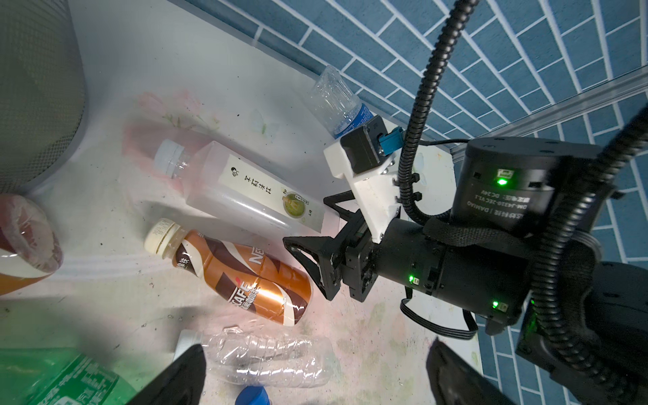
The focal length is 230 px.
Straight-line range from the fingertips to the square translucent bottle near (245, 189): 16.8 centimetres.
